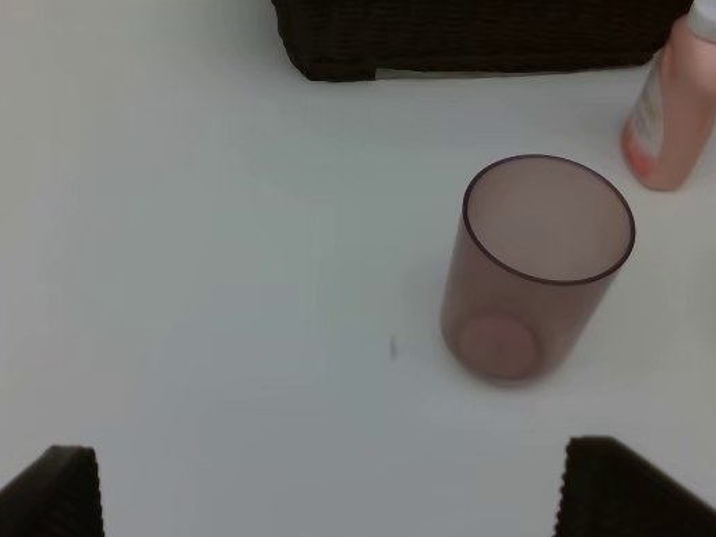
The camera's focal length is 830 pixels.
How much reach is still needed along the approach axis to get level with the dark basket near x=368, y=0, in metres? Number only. 0.39
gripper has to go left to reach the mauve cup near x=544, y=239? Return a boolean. False
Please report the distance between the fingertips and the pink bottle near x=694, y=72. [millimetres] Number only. 373
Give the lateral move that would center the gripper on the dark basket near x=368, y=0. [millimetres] 33 to the right
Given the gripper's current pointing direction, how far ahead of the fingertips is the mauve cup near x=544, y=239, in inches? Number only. 10
